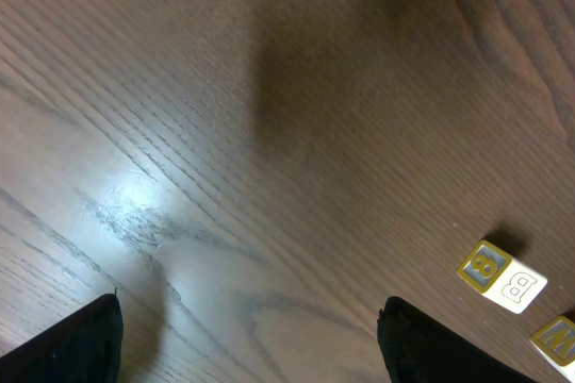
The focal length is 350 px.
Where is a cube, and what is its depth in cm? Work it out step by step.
Position in the image: (508, 282)
Edge pixels: (488, 298), (513, 258)
Span in the image = √((513 − 488)² + (298 − 258)²) = 47 px
True span ≈ 2.8 cm
Distance from the camera = focal length × true span / span in the image = 350 × 2.8 / 47 = 20.9 cm
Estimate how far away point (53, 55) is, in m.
0.19
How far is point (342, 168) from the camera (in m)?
0.22
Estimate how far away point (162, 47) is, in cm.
19.3
